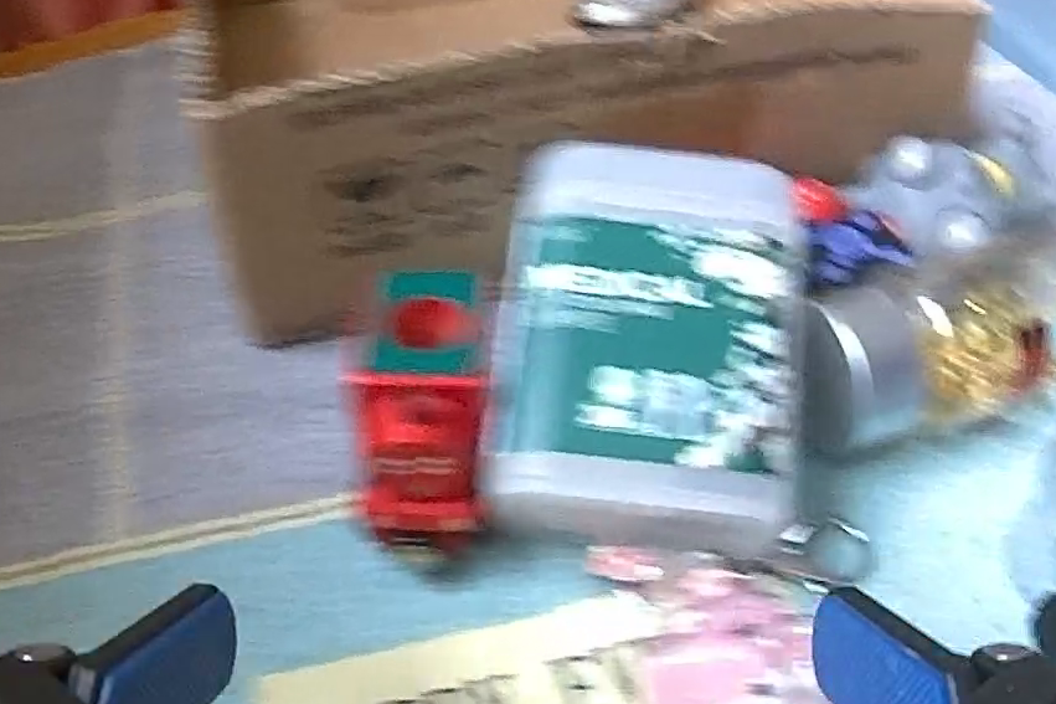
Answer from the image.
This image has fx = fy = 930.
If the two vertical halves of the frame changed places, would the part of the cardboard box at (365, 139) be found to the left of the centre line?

no

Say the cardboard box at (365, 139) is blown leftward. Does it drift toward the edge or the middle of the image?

the edge

